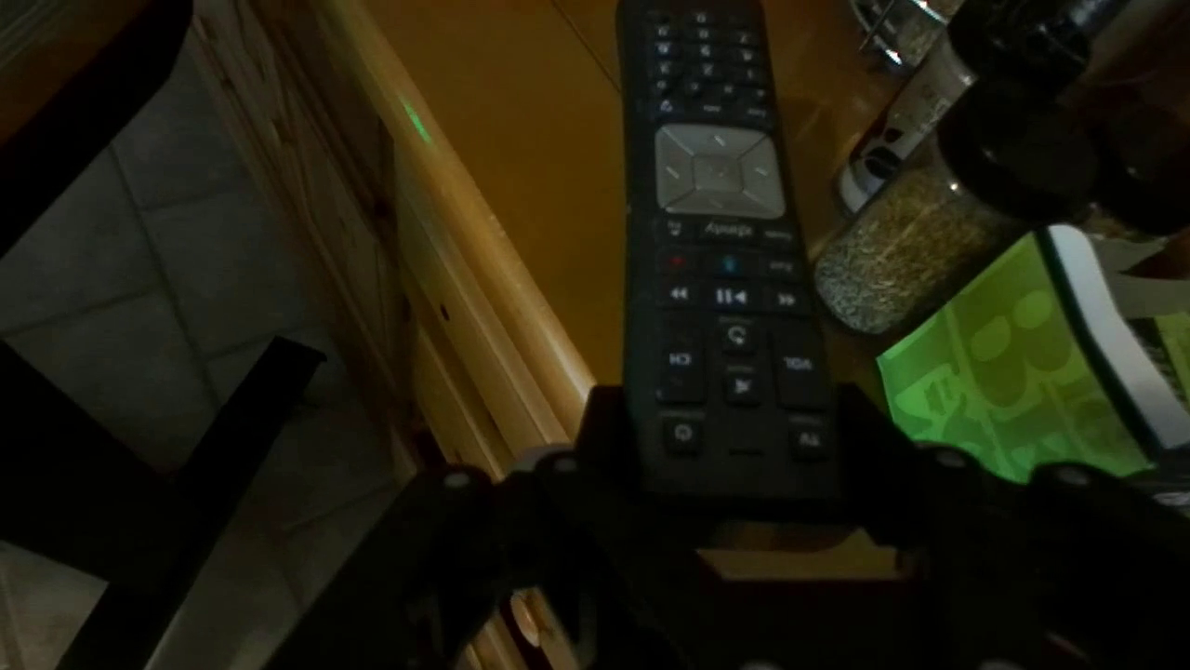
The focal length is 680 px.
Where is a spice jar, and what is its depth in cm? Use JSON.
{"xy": [993, 180], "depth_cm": 19.6}
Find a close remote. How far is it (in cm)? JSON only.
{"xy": [725, 352], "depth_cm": 15.3}
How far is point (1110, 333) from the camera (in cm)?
17.3
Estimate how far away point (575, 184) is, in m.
0.270
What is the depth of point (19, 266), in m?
0.986
